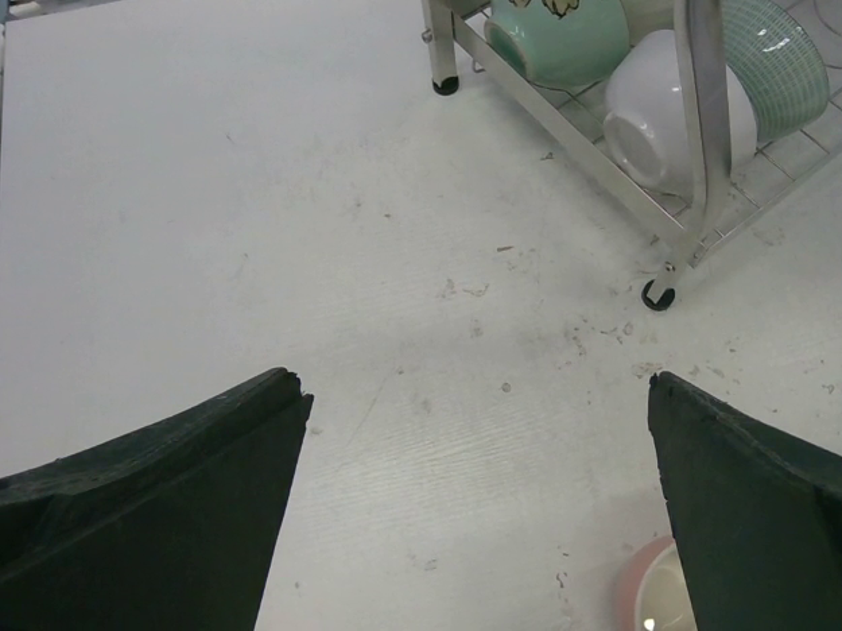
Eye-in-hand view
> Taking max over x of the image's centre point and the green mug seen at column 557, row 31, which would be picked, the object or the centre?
the object
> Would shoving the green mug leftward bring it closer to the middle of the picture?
yes
